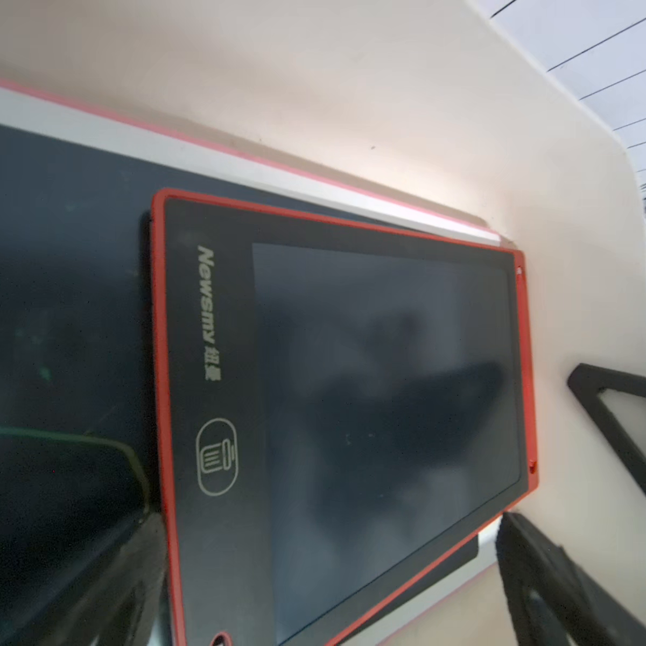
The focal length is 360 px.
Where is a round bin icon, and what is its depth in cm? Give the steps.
Location: (218, 456)
Edge pixels: (197, 458), (237, 456)
Apparent size = sqrt((237 - 197)^2 + (458 - 456)^2) = 40 px
Real size: about 1.2 cm
Distance from the camera = focal length * real size / apparent size = 360 * 1.2 / 40 = 10.8 cm
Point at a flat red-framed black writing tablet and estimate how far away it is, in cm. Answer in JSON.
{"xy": [347, 391], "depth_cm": 14.0}
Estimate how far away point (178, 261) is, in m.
0.10
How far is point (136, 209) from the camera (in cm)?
10.4
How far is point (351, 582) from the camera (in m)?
0.14
